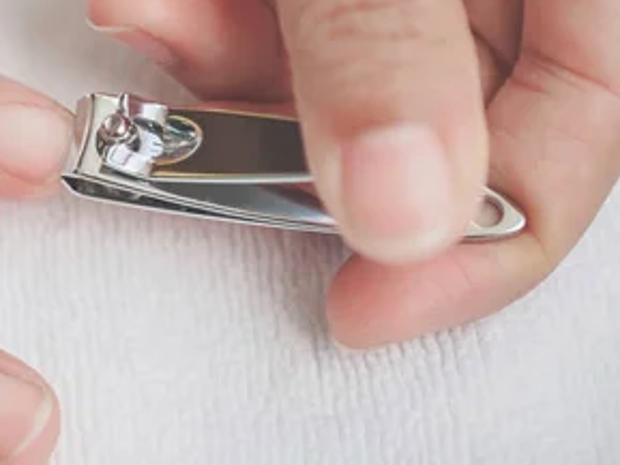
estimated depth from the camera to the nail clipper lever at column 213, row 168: 25.7 cm
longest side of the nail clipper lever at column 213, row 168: 5.5 cm
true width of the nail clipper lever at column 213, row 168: 1.3 cm
